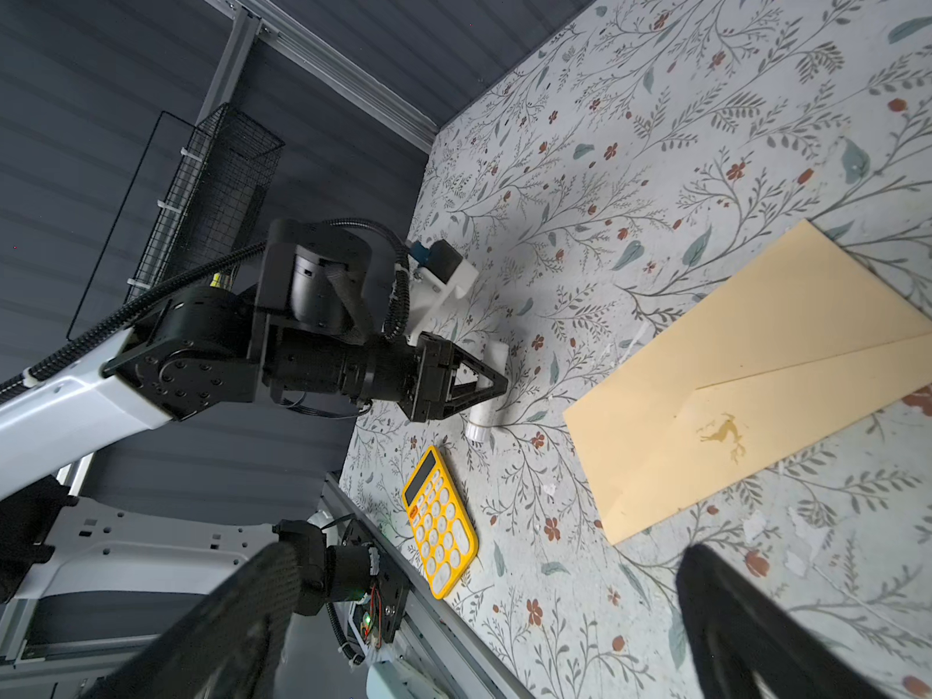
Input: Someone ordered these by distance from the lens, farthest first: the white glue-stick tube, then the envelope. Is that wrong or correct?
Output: correct
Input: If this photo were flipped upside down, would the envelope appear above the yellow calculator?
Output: no
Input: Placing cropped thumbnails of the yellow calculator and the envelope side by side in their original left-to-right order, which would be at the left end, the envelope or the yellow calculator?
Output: the yellow calculator
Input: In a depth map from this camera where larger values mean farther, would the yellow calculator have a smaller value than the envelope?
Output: no
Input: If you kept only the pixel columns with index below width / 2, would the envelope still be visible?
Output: no
